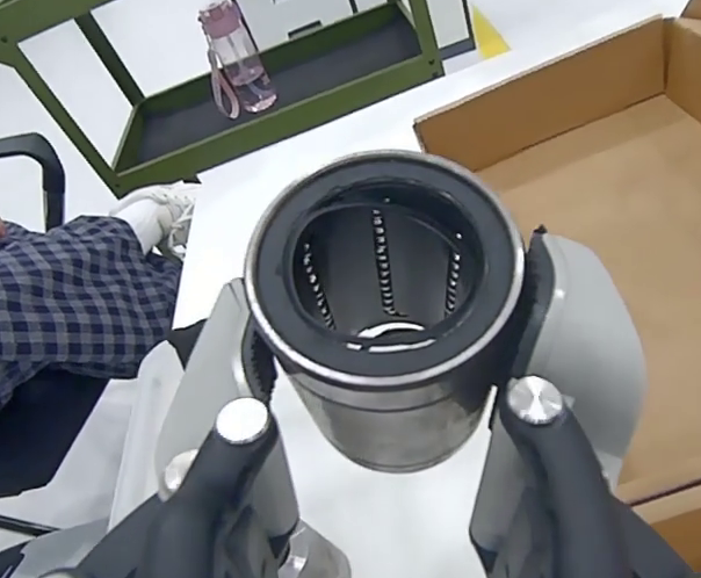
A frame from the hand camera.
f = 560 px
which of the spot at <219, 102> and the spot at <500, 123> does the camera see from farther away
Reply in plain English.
It would be the spot at <219, 102>.
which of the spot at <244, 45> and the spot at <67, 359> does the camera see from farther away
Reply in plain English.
My answer is the spot at <244, 45>.
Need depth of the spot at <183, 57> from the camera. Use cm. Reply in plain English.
That's 283.9 centimetres.
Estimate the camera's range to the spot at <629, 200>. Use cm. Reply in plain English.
Maybe 37.4 centimetres.
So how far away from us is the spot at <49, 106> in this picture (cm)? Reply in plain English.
Depth: 97.3 centimetres.
